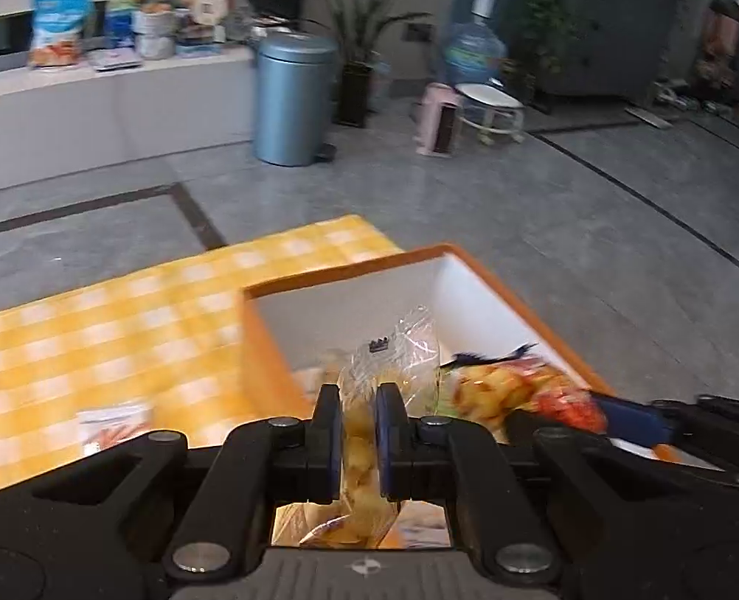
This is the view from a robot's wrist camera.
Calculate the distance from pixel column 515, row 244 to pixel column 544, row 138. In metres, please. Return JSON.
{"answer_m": 1.01}
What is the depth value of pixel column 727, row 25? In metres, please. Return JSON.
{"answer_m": 3.44}
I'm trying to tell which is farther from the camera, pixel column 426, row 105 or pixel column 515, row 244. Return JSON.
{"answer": "pixel column 426, row 105"}
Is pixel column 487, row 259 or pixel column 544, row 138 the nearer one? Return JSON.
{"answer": "pixel column 487, row 259"}
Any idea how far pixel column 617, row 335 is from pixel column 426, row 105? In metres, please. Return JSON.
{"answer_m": 1.10}
